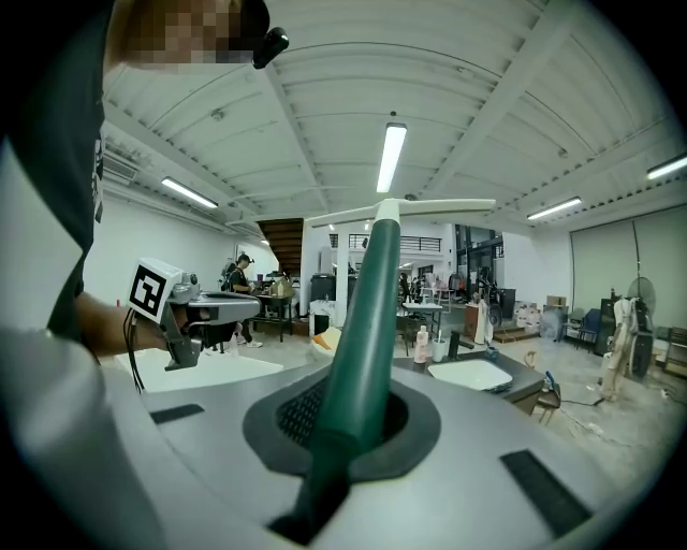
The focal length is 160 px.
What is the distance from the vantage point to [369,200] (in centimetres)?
321.2

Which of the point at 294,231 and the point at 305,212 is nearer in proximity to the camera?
the point at 305,212

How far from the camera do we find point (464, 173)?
1894 millimetres

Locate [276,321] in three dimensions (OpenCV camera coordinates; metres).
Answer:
(-1.447, 0.899, 3.099)

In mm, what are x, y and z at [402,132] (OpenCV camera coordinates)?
(493, -1309, 1132)

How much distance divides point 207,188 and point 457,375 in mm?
4193

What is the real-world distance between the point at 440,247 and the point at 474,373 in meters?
6.782

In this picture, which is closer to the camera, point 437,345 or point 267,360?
point 437,345

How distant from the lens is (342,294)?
331.2 cm

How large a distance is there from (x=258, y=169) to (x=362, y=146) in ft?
5.338

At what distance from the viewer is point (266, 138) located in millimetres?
1487

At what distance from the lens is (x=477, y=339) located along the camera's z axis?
2.688m

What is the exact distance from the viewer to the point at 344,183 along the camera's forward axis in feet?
8.567

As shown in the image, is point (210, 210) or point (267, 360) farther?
point (210, 210)

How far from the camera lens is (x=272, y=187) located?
2641 mm

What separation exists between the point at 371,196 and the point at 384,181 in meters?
1.128

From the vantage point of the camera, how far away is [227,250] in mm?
4206
